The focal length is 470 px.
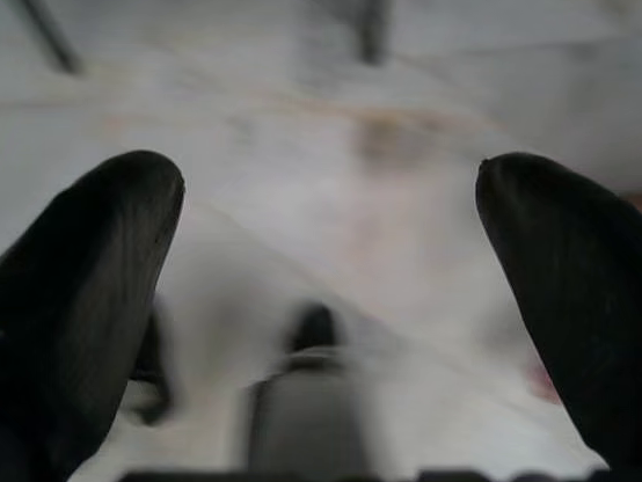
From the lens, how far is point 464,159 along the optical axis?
650 millimetres

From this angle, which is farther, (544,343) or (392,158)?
(392,158)

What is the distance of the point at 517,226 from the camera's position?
87 millimetres

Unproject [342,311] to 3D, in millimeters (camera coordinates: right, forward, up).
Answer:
(29, 647, -95)

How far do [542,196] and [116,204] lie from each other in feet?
0.23

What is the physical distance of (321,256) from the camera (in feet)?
2.12

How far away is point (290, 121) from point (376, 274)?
24.0 cm

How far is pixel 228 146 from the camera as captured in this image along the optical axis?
64.6 centimetres

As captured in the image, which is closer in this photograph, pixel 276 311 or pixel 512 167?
pixel 512 167

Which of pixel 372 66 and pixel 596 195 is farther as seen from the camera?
pixel 372 66

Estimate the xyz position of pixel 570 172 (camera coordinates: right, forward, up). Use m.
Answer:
(0.043, 0.080, 0.012)

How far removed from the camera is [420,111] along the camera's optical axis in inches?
25.32

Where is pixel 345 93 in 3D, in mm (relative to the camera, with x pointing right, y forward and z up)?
(34, 638, 202)

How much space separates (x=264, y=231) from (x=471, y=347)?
1.051ft

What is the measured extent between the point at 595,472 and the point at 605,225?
0.106 ft

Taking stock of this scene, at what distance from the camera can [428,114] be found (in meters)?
0.65

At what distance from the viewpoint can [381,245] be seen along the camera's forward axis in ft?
2.11

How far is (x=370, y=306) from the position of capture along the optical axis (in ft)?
2.12

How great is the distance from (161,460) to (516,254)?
684mm

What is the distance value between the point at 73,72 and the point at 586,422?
762 millimetres

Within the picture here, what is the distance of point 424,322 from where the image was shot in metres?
0.64
